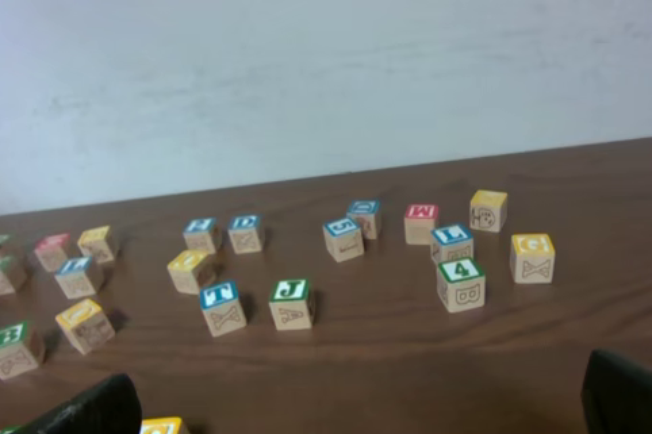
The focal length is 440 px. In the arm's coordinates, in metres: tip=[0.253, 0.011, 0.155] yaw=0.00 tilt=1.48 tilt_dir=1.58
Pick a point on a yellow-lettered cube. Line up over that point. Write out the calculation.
Yellow-lettered cube: at (85, 325)
Spot straight below the gripper: below the image
Error right in the image ~ -0.239 m
Error up in the image ~ 0.213 m
Image right, in the arm's axes = (cos(yaw), sin(yaw)) = (cos(0.00), sin(0.00)) = (1.000, 0.000)
Image up, in the arm's axes = (-sin(yaw), cos(yaw)) = (0.000, 1.000)
Move = error right * image right + error up * image up = -0.239 * (1.000, 0.000) + 0.213 * (0.000, 1.000) = (-0.239, 0.213) m
New position = tip + move = (0.253, 0.011) + (-0.239, 0.213) = (0.014, 0.224) m
Length of the move = sqrt((-0.239)**2 + 0.213**2) = 0.320 m
Lined up already (within 0.02 m)? 0.320 >= 0.02, so no
